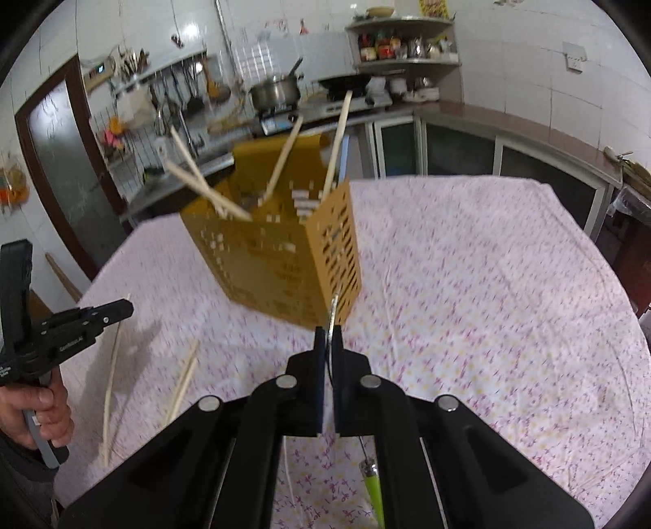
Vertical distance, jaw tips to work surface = 3.7 in
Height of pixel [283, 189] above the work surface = 4.4 in
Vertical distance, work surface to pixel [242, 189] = 4.4 in
